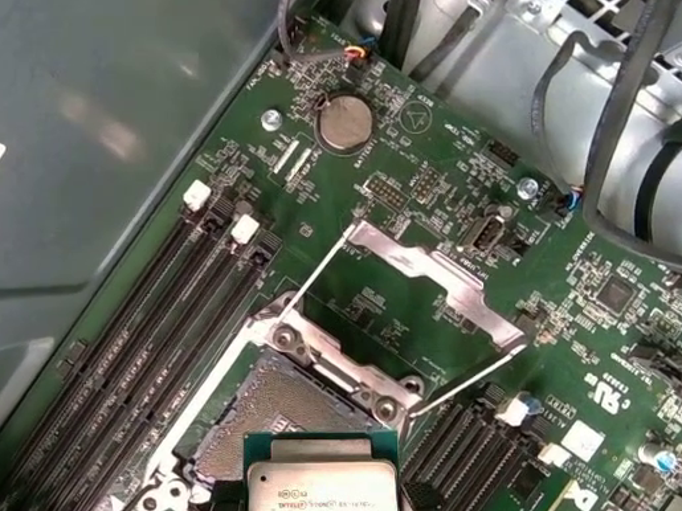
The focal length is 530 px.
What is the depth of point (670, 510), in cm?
19.6
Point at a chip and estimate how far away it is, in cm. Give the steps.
Location: (615, 295)
Edge pixels: (606, 308), (624, 281)
Size in the image = sqrt((624 - 606)**2 + (308 - 281)**2) = 32 px
Real size ~ 1.3 cm
Depth = focal length * real size / size in the image = 530 * 1.3 / 32 = 21.5 cm
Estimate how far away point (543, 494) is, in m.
0.190
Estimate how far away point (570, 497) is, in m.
0.200
